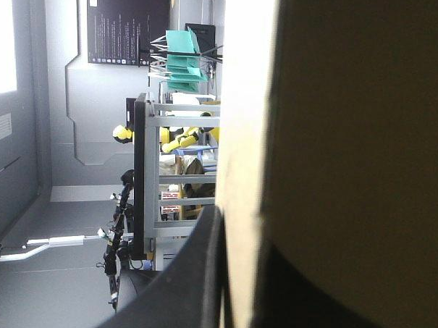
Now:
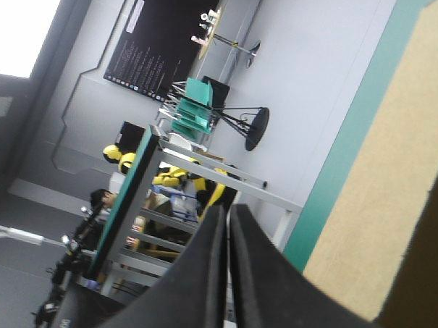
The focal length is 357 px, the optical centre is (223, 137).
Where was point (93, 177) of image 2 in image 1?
[120, 161]
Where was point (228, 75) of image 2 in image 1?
[209, 13]
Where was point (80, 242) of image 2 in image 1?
[116, 230]
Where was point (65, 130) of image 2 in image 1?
[76, 127]
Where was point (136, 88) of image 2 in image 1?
[124, 61]
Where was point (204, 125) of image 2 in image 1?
[198, 74]
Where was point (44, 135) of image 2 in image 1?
[59, 139]
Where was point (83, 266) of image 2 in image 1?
[129, 251]
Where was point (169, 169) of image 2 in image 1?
[182, 129]
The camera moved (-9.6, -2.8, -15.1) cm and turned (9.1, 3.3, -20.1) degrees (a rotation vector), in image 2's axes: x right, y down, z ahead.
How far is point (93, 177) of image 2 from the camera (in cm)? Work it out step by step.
In image 1: (120, 161)
Lens distortion: small
With the camera's turn undone = (120, 161) rotated by (-9.1, -3.3, 20.1) degrees = (84, 177)
Disparity in x = 84 − 93 = -9 px, too small to triangulate
Depth ≈ 565.7 cm
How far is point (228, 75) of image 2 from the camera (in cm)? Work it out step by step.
In image 1: (209, 13)
Lens distortion: small
With the camera's turn undone = (209, 13) rotated by (-9.1, -3.3, 20.1) degrees = (222, 72)
Disparity in x = 222 − 228 = -6 px, too small to triangulate
Depth ≈ 563.3 cm
